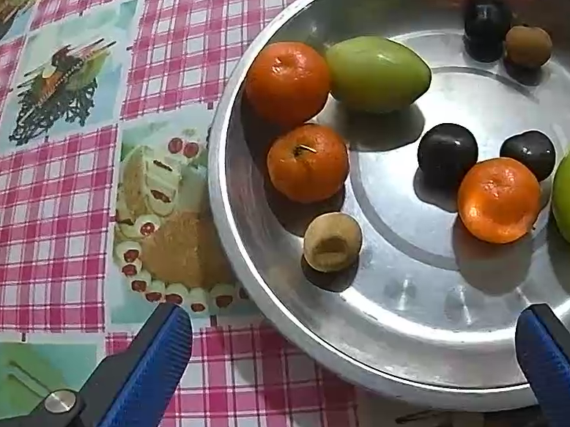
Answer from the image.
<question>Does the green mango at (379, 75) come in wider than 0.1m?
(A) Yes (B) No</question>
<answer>(B)</answer>
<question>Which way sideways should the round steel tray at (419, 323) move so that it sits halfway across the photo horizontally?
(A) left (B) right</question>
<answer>(A)</answer>
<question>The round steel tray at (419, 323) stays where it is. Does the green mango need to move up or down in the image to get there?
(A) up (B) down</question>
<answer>(B)</answer>
